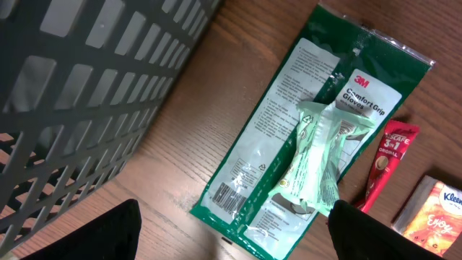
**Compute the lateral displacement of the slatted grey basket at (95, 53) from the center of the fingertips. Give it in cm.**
left 6.6 centimetres

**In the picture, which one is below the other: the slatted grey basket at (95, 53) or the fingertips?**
the fingertips

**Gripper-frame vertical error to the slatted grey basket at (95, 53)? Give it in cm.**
up 5.6 centimetres

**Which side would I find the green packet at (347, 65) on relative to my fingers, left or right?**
right

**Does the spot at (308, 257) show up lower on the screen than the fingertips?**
yes

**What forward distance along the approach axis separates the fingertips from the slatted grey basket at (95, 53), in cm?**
4.9 centimetres

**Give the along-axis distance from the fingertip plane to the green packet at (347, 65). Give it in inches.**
7.7 inches

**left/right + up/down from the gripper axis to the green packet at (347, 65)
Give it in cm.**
right 12.9 centimetres and up 2.3 centimetres

